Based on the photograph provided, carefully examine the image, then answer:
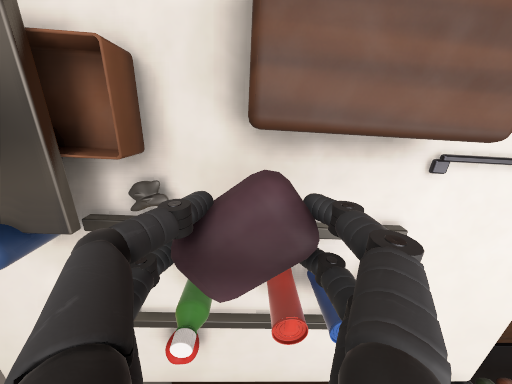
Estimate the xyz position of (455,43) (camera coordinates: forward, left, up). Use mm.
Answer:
(135, -138, 103)

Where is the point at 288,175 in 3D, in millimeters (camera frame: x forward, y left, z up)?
(267, -45, 23)

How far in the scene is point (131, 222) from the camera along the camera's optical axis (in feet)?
0.27

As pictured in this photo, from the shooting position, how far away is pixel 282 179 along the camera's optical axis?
111mm

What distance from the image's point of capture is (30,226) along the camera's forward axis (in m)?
0.21

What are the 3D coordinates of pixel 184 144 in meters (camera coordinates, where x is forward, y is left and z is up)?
(0.249, 0.092, 0.061)

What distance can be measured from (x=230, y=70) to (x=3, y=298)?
0.52m

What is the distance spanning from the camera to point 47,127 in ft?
0.61

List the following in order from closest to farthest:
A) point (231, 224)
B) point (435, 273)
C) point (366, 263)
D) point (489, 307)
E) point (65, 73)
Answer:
point (366, 263) → point (231, 224) → point (65, 73) → point (435, 273) → point (489, 307)

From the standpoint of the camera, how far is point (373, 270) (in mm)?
60

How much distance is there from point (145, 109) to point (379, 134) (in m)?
0.25

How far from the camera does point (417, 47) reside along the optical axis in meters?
0.14

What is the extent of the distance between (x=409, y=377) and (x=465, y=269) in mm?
458

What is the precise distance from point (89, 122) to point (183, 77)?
12.6cm

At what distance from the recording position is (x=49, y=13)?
201 millimetres

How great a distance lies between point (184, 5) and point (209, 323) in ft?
1.44

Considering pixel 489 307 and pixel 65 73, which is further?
pixel 489 307

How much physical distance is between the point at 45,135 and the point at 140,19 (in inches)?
5.95

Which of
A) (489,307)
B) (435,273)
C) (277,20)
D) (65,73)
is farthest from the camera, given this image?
(489,307)

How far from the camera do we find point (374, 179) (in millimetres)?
273

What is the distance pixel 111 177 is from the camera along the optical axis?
10.26 inches

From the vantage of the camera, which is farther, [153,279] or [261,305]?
[261,305]

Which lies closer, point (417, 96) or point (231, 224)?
point (231, 224)
